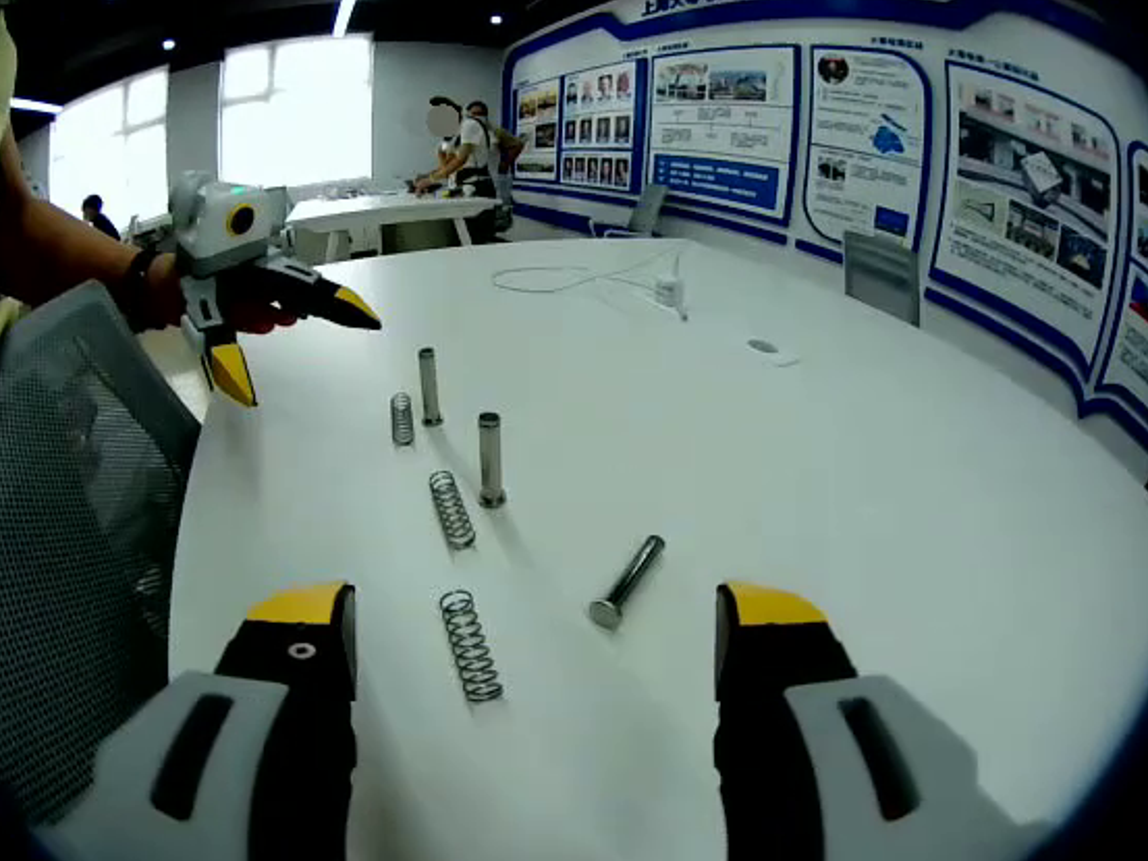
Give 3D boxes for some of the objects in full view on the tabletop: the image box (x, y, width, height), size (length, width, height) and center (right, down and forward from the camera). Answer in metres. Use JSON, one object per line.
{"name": "metal pin", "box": [587, 535, 77, 96], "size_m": [0.059, 0.013, 0.016], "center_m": [0.029, 0.073, 0.205]}

